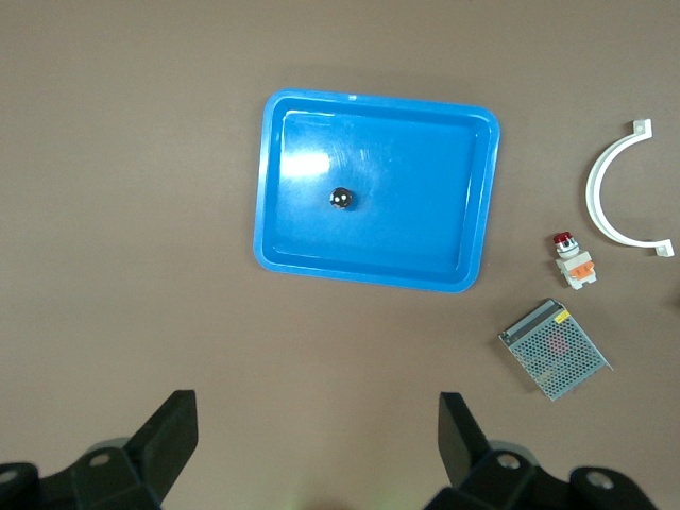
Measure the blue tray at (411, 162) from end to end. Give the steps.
True size ≈ 33.0 cm
Opposite edges: (259, 179), (489, 201)
Size in pixels = √((489 - 259)² + (201 - 179)²) = 231 px
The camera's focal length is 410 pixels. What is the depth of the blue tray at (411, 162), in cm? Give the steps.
Distance from the camera = focal length × true size / size in pixels = 410 × 33.0 / 231 = 58.6 cm
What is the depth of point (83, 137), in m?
0.63
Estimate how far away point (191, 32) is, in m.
0.60
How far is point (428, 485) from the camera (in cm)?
68.5
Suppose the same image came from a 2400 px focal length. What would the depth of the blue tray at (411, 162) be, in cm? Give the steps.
Distance from the camera = focal length × true size / size in pixels = 2400 × 33.0 / 231 = 342.9 cm
